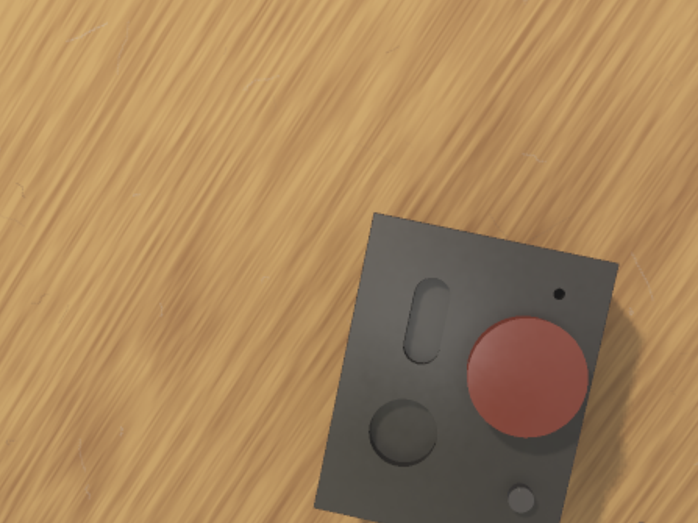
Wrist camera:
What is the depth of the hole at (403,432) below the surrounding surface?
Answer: 8 millimetres
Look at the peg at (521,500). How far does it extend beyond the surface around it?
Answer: 7 millimetres
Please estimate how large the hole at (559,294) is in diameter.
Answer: 5 millimetres
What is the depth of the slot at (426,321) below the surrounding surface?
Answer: 8 millimetres
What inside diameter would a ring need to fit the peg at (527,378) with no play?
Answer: 48 millimetres
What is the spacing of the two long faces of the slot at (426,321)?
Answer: 16 millimetres
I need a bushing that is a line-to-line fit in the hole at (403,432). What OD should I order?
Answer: 30 millimetres
